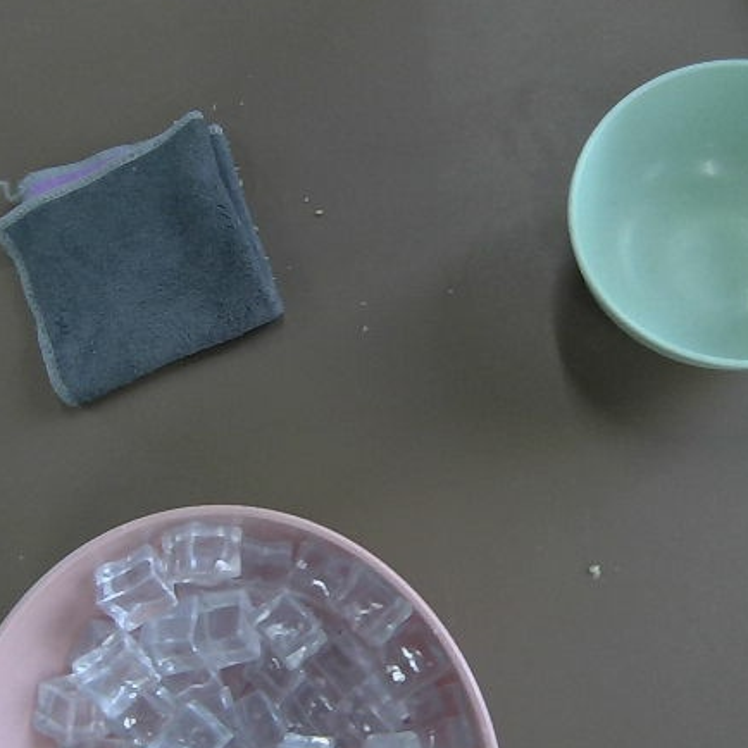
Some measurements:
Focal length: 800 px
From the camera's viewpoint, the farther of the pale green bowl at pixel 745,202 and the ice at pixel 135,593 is the pale green bowl.
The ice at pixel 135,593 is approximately 25 mm in width.
